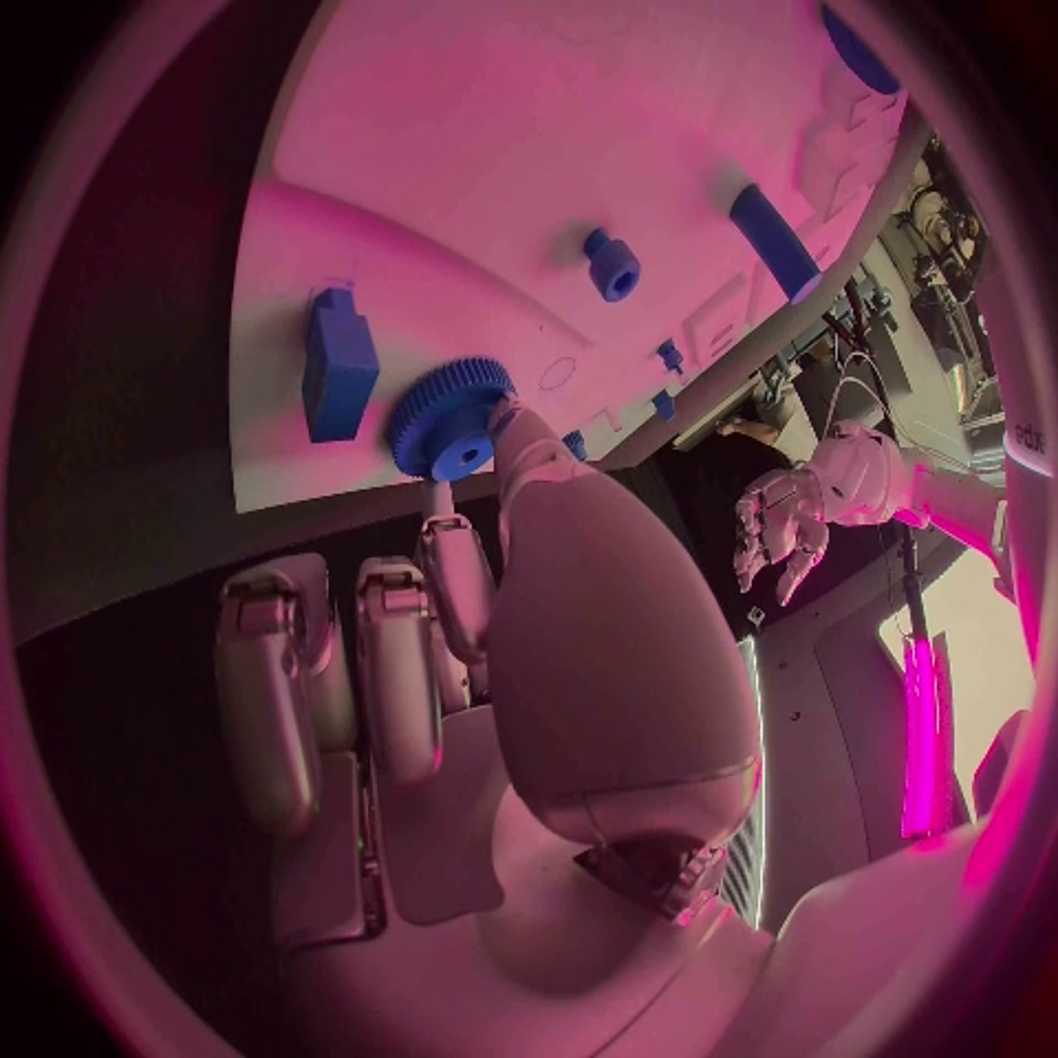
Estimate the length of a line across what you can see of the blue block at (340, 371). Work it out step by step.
Actual size ≈ 3.3 cm
Edge pixels: (340, 287), (340, 441)
Size in the image = 441 − 287 = 154 px
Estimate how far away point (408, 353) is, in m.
0.096
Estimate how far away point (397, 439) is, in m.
0.115
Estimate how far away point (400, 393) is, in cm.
11.0
